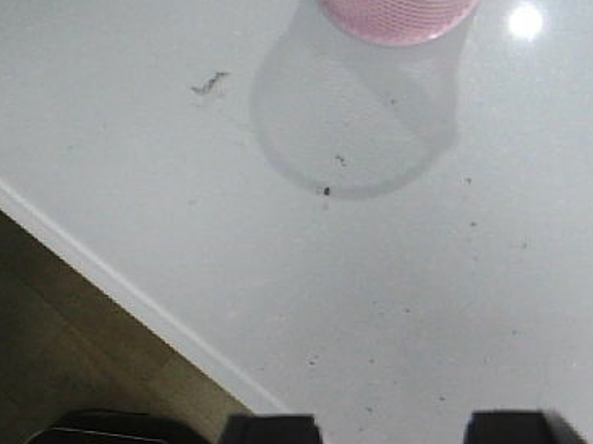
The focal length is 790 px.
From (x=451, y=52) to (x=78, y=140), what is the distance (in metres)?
0.173

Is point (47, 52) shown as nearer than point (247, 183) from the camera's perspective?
No

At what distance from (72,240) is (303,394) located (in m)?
0.122

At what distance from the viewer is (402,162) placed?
0.349 m

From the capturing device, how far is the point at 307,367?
327 millimetres

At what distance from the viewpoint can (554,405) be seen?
0.307 metres

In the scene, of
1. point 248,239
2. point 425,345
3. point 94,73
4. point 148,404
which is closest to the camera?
point 425,345

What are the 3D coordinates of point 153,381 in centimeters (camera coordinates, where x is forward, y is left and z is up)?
(107.9, 18.9, -21.3)

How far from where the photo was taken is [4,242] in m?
1.174

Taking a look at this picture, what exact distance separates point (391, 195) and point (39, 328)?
0.888m

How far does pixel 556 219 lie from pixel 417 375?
9.0 cm

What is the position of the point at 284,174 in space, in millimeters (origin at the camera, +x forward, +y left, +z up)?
(355, 5, 21)

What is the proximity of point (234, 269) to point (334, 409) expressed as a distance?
0.242ft

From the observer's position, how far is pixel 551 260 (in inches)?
12.81

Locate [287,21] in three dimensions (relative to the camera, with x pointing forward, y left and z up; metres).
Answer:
(0.378, 0.004, 0.093)

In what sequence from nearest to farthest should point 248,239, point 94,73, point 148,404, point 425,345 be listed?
1. point 425,345
2. point 248,239
3. point 94,73
4. point 148,404

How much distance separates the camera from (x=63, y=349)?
1.113 meters

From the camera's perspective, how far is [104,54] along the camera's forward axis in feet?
1.264

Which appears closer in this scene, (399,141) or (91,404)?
(399,141)

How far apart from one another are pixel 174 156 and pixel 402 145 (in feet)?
0.335

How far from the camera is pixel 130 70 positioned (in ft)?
1.250

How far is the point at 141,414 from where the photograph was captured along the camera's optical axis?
1.059 metres
